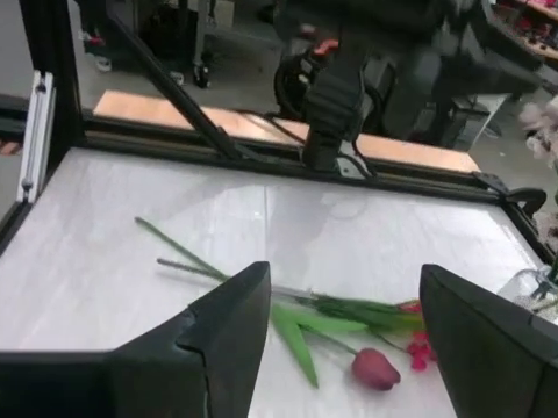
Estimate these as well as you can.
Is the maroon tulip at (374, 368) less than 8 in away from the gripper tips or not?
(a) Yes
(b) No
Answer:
b
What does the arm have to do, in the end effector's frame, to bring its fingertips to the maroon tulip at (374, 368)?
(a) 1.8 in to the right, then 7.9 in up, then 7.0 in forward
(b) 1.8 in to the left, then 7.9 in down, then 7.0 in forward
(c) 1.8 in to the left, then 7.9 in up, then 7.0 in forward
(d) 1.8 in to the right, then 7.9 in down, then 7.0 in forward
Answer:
d
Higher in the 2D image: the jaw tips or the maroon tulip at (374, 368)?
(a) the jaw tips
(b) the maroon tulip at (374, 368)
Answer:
a
